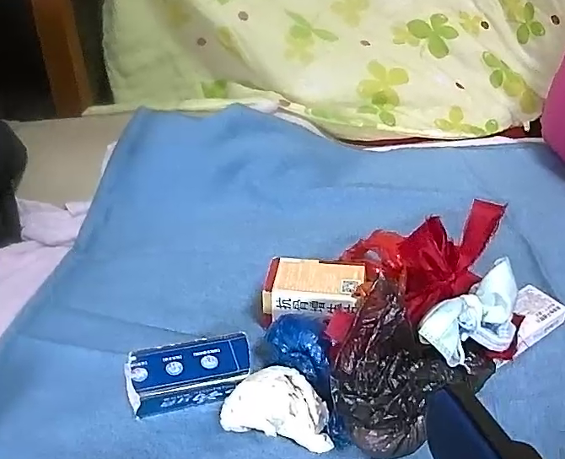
Prompt: From the camera, how far is the white crumpled tissue @ [277, 408]?
Response: 0.318 meters

Prompt: From the camera, how far is the spot at pixel [277, 391]?
Response: 0.321 meters

Prompt: From the camera, how far is the red plastic bag @ [433, 255]?
Response: 0.381 meters

Prompt: From the camera, how far is the blue box @ [188, 373]?
Response: 0.333 meters

Prompt: From the camera, how far is the orange box @ [310, 288]?
Response: 0.417 meters

Prompt: From the camera, how far is the spot at pixel [169, 415]?
Response: 0.357 meters

Prompt: how far away is the orange box @ [310, 288] from the white crumpled tissue @ [277, 408]
Response: 0.122 meters

